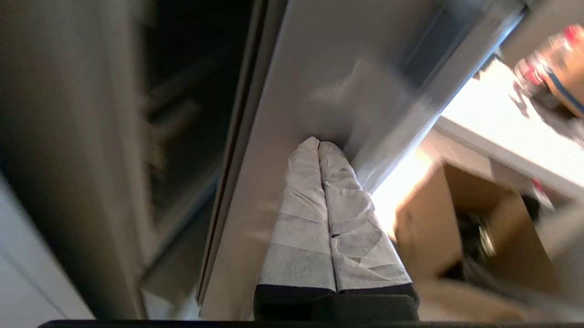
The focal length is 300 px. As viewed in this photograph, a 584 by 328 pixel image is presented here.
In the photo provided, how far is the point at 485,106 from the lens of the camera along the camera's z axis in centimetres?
83.7

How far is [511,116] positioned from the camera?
847 millimetres

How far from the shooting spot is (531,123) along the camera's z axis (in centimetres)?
85.0

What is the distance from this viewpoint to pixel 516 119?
2.773ft

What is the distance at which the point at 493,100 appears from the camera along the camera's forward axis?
0.874 metres
